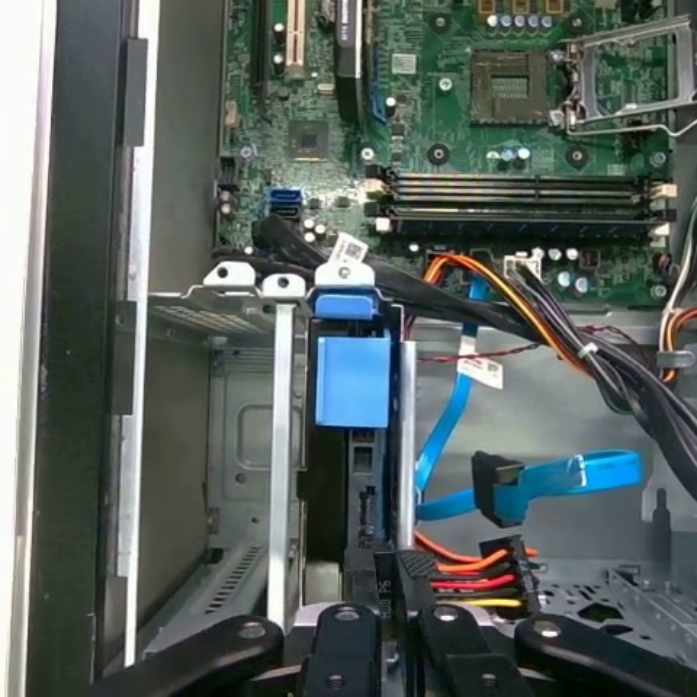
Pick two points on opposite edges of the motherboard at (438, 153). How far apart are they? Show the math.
Real span ≈ 24.4 cm
Opposite edges: (221, 153), (670, 153)
Span in the image = 670 − 221 = 449 px
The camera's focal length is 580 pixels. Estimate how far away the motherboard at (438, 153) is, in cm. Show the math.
Depth = focal length × real span / span in the image = 580 × 24.4 / 449 = 31.5 cm
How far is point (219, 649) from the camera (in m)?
0.10
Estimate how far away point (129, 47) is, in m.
0.16
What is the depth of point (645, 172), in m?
0.31
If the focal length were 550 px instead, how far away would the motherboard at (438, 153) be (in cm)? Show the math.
Depth = focal length × real span / span in the image = 550 × 24.4 / 449 = 29.9 cm
